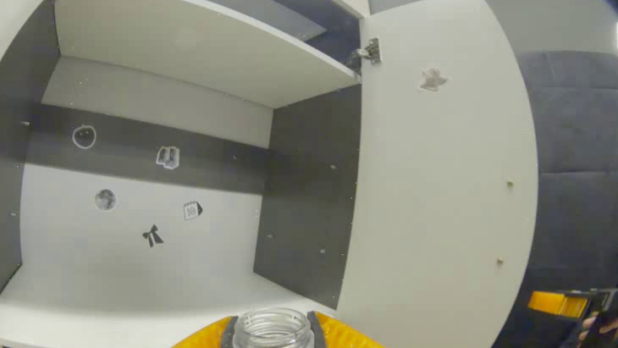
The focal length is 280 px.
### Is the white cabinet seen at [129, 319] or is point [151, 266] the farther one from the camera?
Point [151, 266].

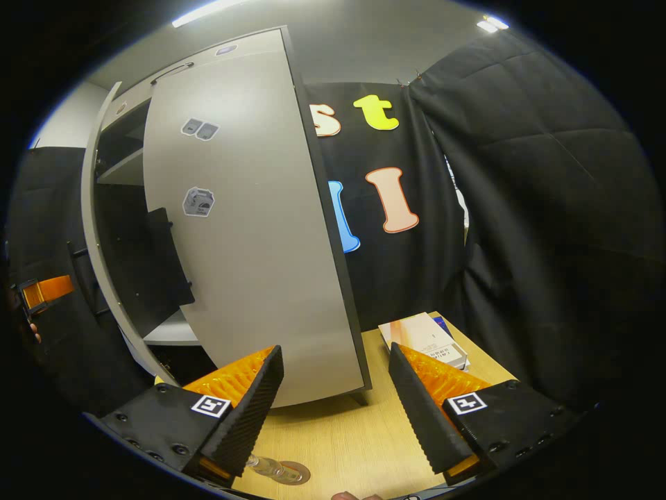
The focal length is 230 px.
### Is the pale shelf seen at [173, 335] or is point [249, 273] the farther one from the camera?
The pale shelf seen at [173, 335].

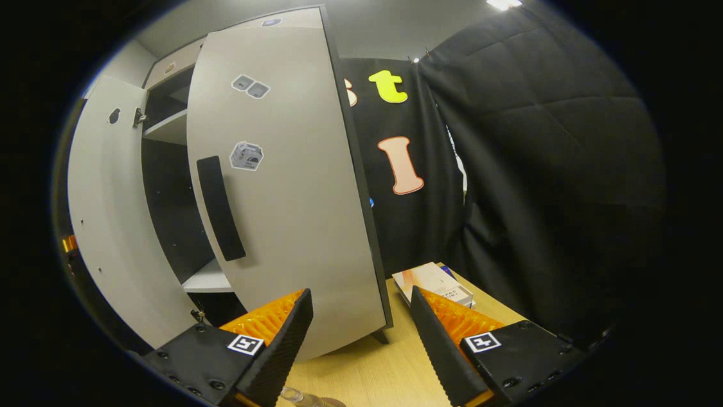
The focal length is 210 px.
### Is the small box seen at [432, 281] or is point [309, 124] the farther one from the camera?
The small box seen at [432, 281].

